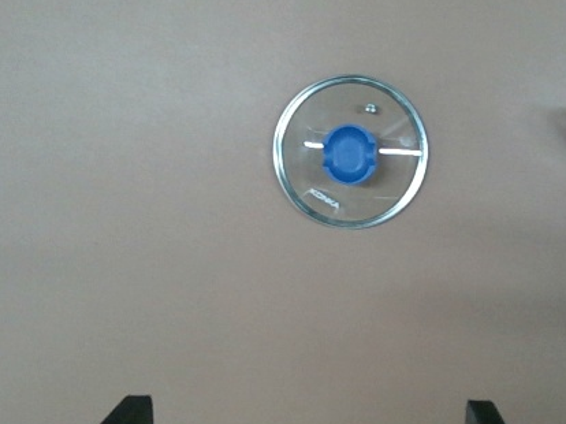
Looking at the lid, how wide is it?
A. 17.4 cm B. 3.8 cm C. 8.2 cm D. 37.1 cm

A. 17.4 cm

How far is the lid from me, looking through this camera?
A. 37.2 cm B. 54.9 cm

B. 54.9 cm

